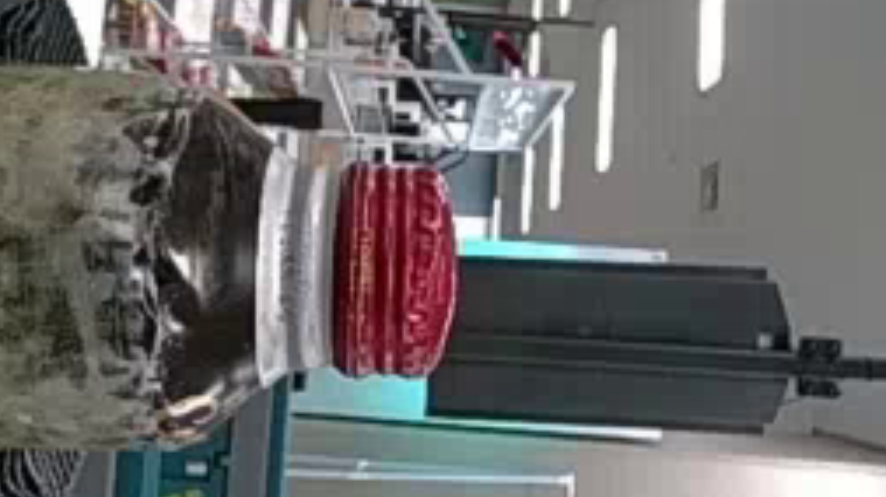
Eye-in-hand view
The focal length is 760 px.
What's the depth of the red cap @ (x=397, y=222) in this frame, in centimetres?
13.9
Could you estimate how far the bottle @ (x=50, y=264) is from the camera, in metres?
0.116
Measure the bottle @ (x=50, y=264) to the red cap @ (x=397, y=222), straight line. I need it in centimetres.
5.9
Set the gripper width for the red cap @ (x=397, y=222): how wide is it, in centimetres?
2.2
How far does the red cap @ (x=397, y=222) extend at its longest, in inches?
1.5
